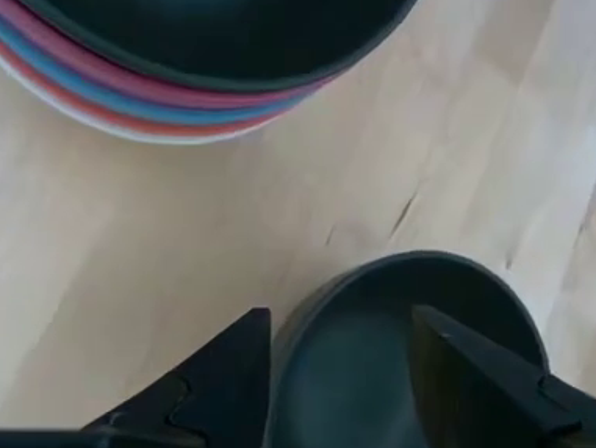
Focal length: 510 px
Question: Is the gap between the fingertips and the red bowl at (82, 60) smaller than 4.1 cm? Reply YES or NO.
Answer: NO

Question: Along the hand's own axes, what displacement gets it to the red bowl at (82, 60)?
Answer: 6.6 cm left, 5.3 cm up, 4.6 cm forward

